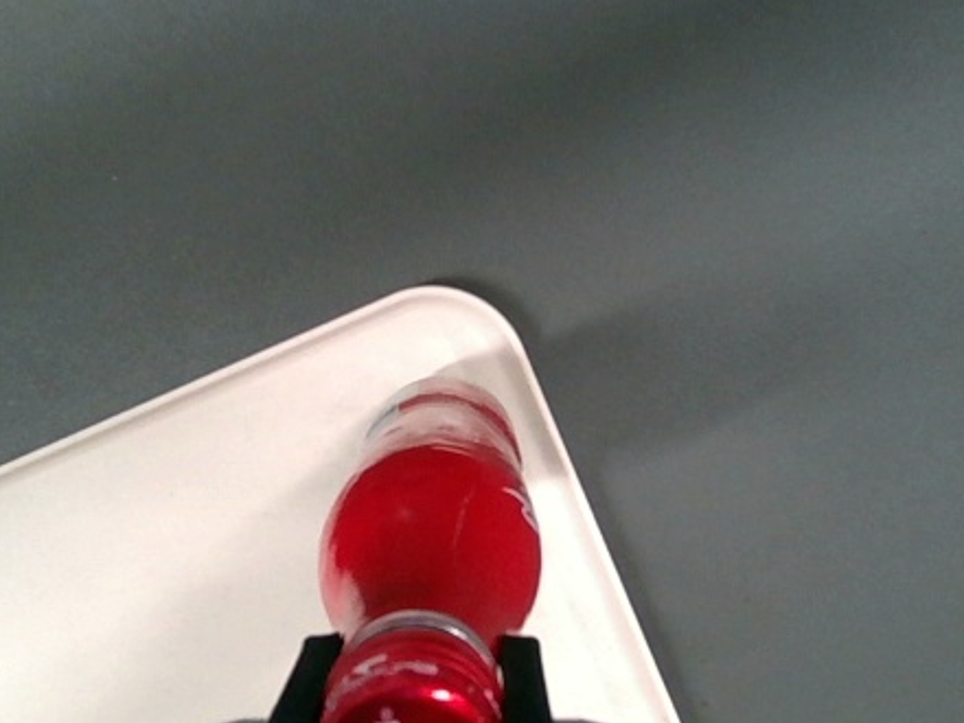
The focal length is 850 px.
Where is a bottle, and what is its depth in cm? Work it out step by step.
Pixel: (432, 542)
Opposite edges: (324, 607), (528, 610)
Span in pixels = sqrt((528 - 324)^2 + (610 - 607)^2) = 204 px
Physical span ≈ 4.1 cm
Distance = focal length * physical span / span in pixels = 850 * 4.1 / 204 = 17.1 cm
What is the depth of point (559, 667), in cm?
33.3
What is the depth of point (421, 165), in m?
0.299
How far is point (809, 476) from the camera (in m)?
0.321
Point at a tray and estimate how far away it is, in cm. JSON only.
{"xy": [110, 592], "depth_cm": 32.7}
